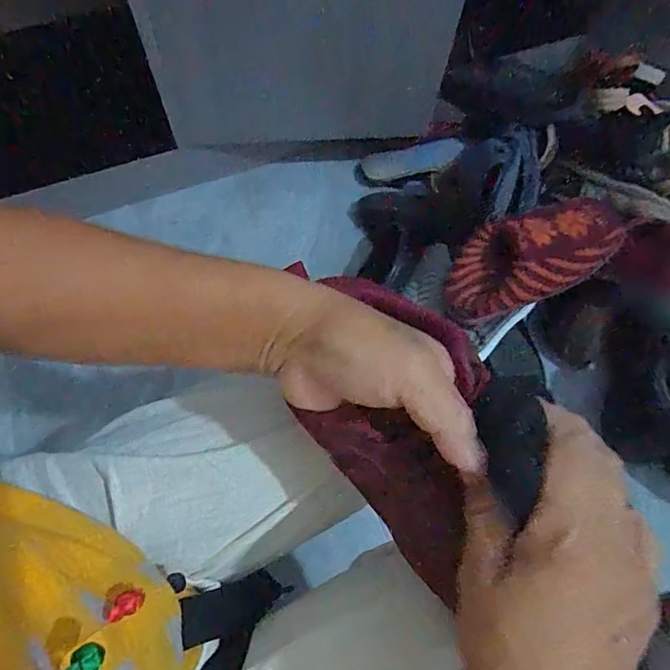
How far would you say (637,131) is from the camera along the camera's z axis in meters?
0.778

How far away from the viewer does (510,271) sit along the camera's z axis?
0.631 meters

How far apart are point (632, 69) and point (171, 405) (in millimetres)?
821

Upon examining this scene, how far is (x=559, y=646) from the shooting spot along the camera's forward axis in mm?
181

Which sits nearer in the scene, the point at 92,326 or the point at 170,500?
the point at 92,326

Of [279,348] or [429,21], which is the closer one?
[279,348]

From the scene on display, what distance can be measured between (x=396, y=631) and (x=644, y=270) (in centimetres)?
66.4

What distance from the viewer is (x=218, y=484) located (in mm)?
335

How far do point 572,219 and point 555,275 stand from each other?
0.237 ft

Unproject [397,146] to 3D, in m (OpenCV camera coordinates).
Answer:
(0.106, -0.319, 0.855)

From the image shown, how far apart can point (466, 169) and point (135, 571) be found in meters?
0.748

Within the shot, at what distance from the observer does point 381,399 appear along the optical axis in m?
0.215

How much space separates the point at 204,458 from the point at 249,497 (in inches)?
1.60

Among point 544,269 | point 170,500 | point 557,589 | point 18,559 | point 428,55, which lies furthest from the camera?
point 428,55

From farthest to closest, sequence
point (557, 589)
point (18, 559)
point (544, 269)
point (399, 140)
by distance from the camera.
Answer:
point (399, 140)
point (544, 269)
point (18, 559)
point (557, 589)

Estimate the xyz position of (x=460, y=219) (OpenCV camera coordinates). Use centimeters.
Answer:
(21.4, -19.6, 85.7)

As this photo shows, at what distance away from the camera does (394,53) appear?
0.690 m

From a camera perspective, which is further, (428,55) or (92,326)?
(428,55)

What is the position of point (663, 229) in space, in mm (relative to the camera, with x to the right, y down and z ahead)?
(464, -149, 713)

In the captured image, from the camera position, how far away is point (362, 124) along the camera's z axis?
2.648 feet

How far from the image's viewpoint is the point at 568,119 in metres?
0.795

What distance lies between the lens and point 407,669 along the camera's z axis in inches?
10.69

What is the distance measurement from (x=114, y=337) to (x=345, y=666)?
22.0 centimetres
